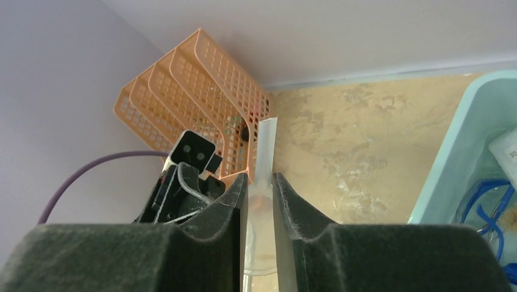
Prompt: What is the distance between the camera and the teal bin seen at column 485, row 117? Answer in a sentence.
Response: The z-distance from the camera to the teal bin is 0.320 metres.

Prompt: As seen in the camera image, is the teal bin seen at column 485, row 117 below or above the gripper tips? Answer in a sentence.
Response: The teal bin seen at column 485, row 117 appears above the gripper tips in the camera image.

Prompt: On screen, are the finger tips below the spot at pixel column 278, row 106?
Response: Yes.

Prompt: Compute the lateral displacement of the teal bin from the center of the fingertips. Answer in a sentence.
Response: Compared with the fingertips, the teal bin sits off to the side by 0.273 metres right.

